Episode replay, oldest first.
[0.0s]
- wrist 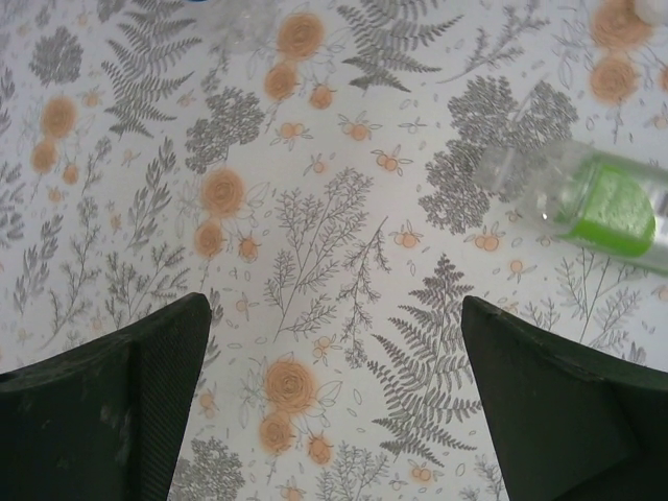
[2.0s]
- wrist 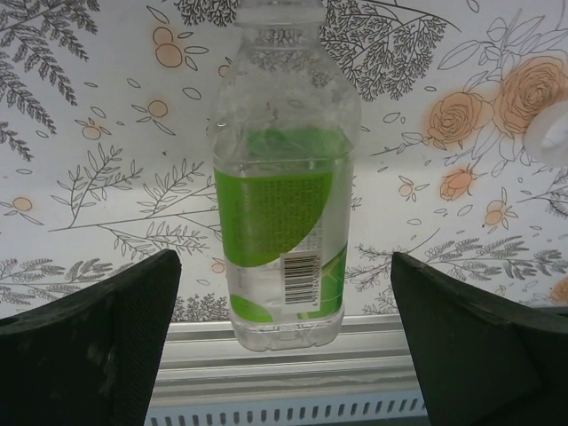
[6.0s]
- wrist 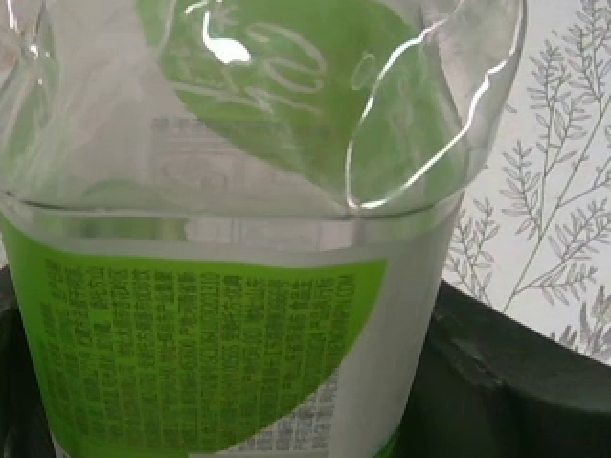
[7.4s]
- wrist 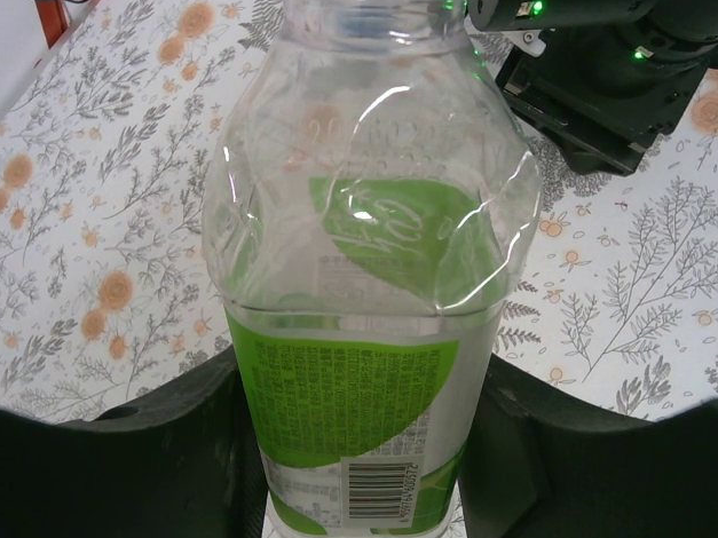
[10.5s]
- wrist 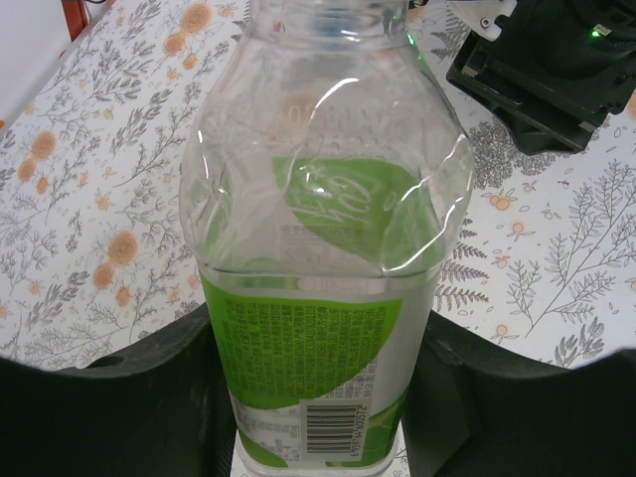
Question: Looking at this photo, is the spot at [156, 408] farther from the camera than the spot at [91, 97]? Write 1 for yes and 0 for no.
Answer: 0

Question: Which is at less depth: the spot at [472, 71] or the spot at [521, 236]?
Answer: The spot at [472, 71]

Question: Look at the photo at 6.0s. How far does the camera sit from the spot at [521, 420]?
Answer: 6.5 centimetres

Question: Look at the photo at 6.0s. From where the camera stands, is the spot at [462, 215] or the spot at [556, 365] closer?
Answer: The spot at [556, 365]

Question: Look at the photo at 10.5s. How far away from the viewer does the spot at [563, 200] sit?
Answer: 32.9 centimetres

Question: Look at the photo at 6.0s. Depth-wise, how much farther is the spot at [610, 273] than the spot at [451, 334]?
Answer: 25.4 centimetres

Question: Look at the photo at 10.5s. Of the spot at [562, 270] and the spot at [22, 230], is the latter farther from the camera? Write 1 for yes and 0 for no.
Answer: 1

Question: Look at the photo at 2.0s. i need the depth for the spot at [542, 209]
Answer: 21.3 centimetres

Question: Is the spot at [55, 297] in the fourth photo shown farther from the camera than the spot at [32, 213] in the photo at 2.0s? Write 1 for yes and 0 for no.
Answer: 1

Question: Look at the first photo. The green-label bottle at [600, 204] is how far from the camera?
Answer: 23.6 centimetres

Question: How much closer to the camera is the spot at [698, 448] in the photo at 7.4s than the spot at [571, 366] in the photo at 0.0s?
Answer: 4.5 centimetres

